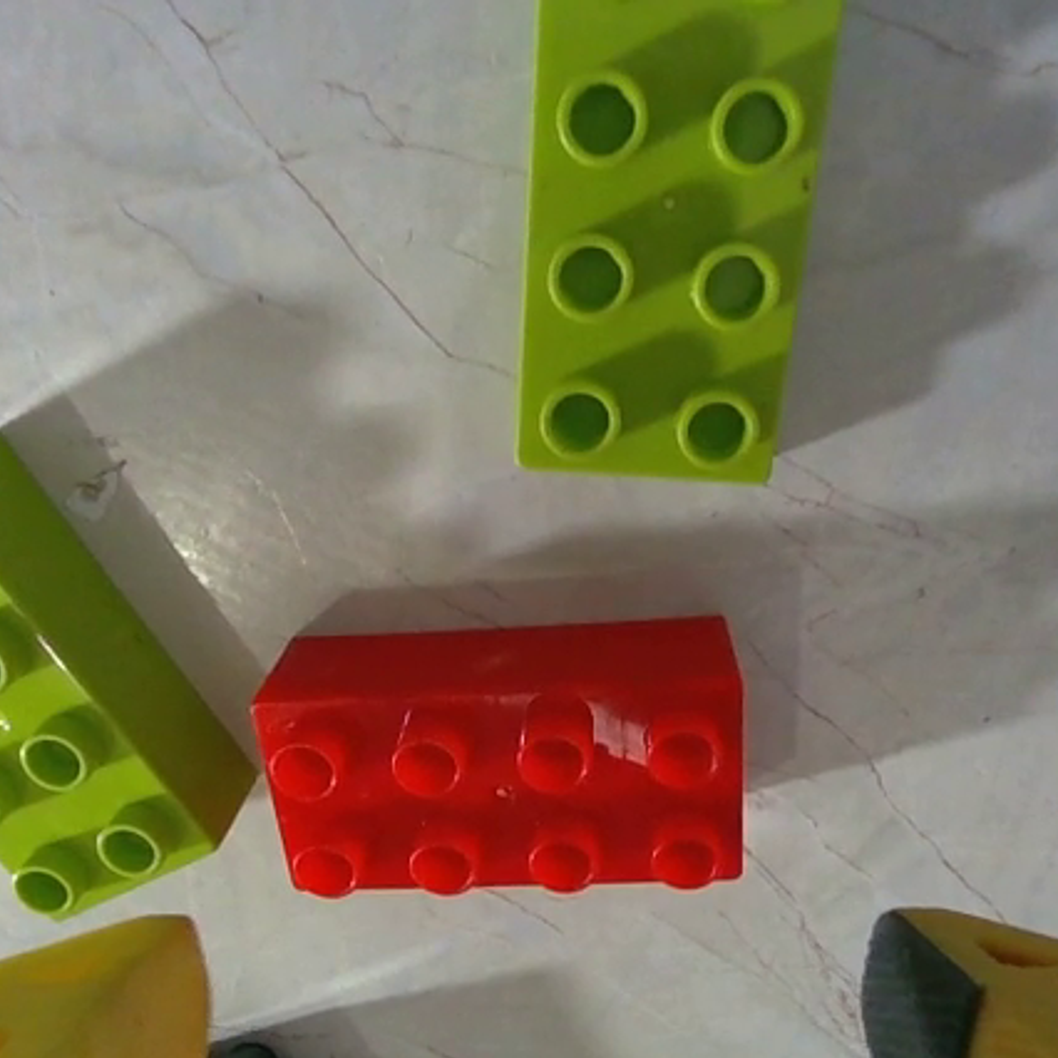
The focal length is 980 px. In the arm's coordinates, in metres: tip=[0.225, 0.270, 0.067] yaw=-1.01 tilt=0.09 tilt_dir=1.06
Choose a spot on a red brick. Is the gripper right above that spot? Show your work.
Red brick: at (502, 753)
Spot straight below the gripper: (547, 784)
Offset right in the image ≈ -0.006 m
Offset up in the image ≈ 0.002 m
Image right, in the arm's axes = (cos(yaw), sin(yaw)) = (cos(-1.01), sin(-1.01)) = (0.532, -0.847)
Image up, in the arm's axes = (-sin(yaw), cos(yaw)) = (0.847, 0.532)
Move = offset right * image right + offset up * image up = -0.006 * (0.532, -0.847) + 0.002 * (0.847, 0.532) = (-0.001, 0.006) m
Goal = tip + move = (0.225, 0.270) + (-0.001, 0.006) = (0.224, 0.276) m
Distance to move = sqrt((-0.001)^2 + 0.006^2) = 0.006 m
Lined up (within 0.02 m)? 0.006 < 0.02, so yes
